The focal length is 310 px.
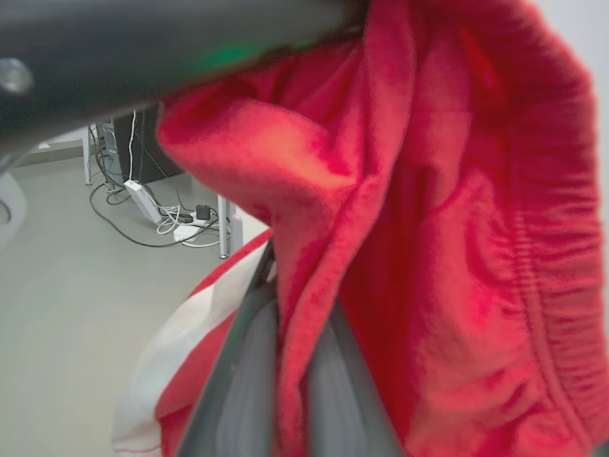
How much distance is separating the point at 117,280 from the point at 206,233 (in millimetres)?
410

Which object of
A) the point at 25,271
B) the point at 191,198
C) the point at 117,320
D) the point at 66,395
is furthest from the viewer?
the point at 191,198

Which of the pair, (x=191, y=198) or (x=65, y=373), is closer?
(x=65, y=373)

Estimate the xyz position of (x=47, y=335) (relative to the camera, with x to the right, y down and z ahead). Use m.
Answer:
(-0.665, 0.277, 0.760)

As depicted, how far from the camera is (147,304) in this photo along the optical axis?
895 mm

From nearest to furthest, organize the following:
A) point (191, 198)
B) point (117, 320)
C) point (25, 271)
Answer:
point (117, 320)
point (25, 271)
point (191, 198)

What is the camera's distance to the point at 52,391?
62.6 centimetres

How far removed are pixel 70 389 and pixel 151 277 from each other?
421mm

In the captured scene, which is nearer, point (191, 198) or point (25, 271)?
point (25, 271)

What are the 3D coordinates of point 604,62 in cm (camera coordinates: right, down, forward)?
(42.7, -23.7, 42.9)

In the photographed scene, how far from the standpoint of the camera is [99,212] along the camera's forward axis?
1415 mm

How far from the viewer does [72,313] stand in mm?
839

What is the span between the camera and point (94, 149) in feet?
5.617

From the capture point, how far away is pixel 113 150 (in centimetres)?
153.3

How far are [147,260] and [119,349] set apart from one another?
417 mm

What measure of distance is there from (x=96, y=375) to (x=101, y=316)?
0.211 meters

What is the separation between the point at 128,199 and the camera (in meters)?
1.589

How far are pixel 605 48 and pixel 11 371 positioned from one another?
126.1 centimetres

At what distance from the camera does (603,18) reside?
1.355ft

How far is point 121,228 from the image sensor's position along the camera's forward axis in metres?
1.302

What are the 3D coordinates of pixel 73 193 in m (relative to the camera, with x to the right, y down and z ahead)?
(-1.241, -0.188, 1.597)

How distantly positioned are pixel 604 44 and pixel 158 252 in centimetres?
127.3
